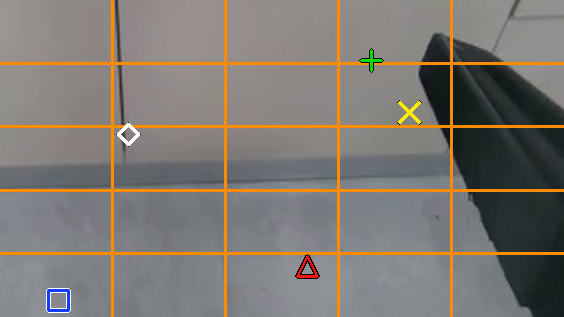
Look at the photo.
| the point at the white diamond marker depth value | 0.789 m. |
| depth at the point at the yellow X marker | 0.855 m. |
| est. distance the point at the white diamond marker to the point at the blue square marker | 0.234 m. |
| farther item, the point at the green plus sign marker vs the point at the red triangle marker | The point at the red triangle marker. |
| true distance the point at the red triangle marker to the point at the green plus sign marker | 0.297 m. |
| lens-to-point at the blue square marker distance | 0.812 m. |
